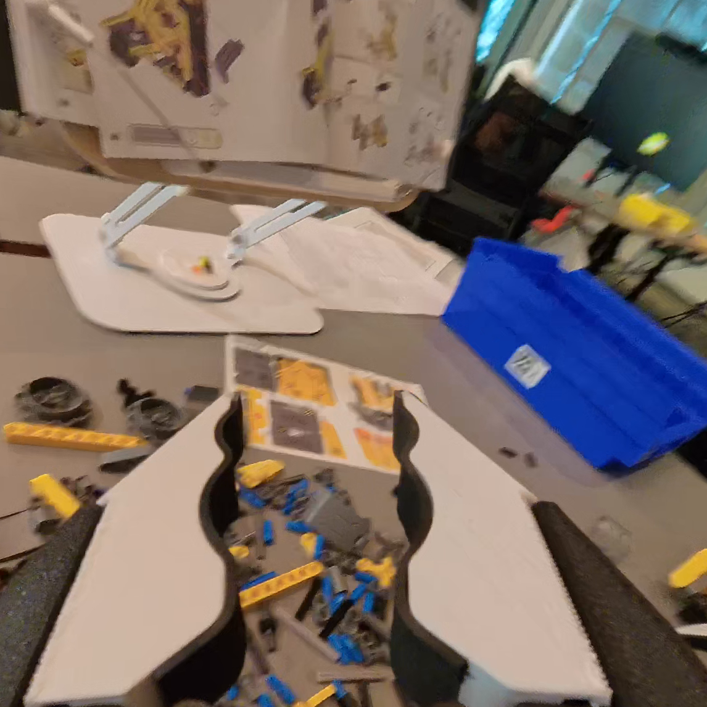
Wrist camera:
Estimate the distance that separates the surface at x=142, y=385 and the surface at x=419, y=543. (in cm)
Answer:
Just about 28.3 centimetres.
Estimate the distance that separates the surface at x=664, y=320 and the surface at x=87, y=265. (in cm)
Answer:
Just about 557.6 centimetres.
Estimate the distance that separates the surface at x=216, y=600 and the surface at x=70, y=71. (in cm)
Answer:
Just about 26.6 centimetres.
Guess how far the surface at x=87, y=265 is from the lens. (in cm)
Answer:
41.0 centimetres, roughly.
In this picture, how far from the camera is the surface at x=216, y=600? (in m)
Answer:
It's about 0.067 metres away.
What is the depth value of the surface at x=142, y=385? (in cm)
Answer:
33.2 centimetres, roughly.
